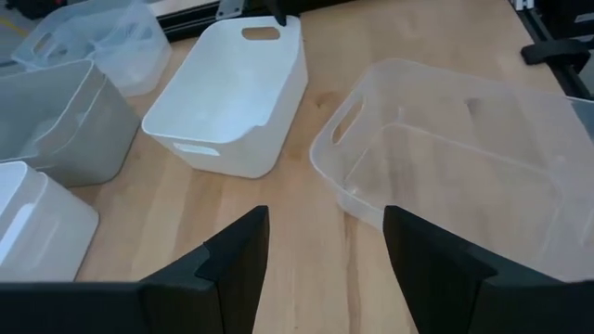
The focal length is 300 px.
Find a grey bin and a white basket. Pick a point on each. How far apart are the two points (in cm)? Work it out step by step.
Grey bin: at (69, 119), depth ≈ 34.3 cm
White basket: at (219, 116), depth ≈ 42.4 cm
Gap across the image ≈ 15.4 cm
Depth gap = 42.4 - 34.3 = 8.1 cm
Total distance = √(gap across the image² + depth gap²) = √(15.4² + 8.1²) = 17.4 cm
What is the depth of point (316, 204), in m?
0.315
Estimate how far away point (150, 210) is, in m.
0.368
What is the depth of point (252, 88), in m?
0.438
